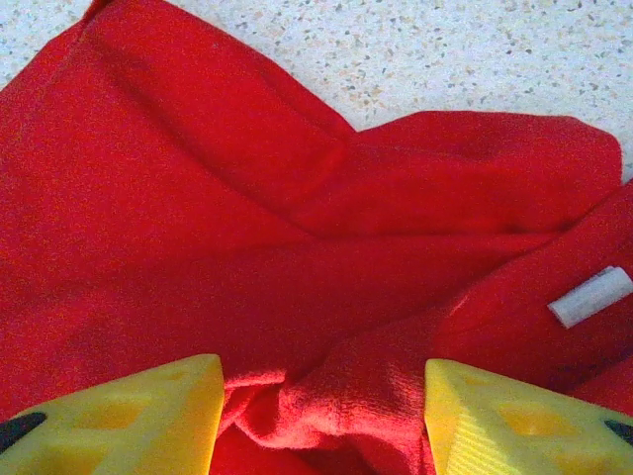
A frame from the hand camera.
Give me the range from the camera to pixel (x=85, y=74).

15.6 centimeters

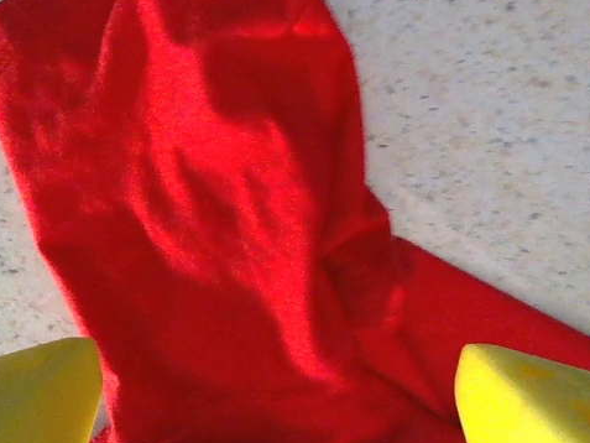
Give me the range from the camera to pixel (x=286, y=191).

18.0 centimeters

